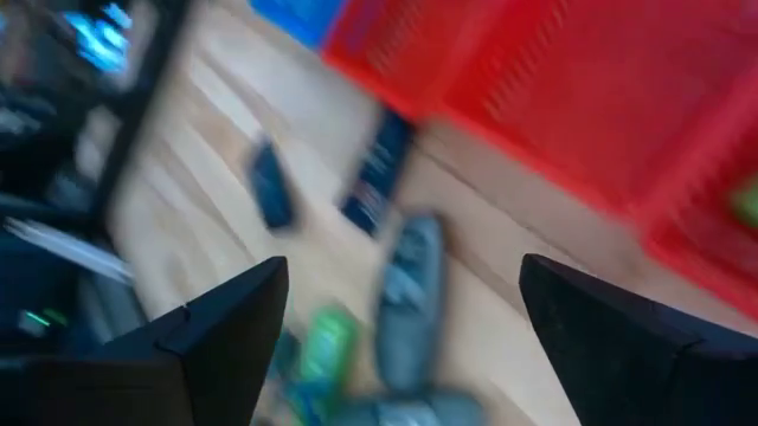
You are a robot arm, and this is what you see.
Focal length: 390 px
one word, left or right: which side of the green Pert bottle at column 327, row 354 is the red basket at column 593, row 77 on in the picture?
Right.

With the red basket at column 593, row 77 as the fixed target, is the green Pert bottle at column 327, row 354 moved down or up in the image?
Up.

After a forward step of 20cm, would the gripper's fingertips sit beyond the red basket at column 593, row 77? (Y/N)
Y.

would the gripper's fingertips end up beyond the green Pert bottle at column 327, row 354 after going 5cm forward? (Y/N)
N.

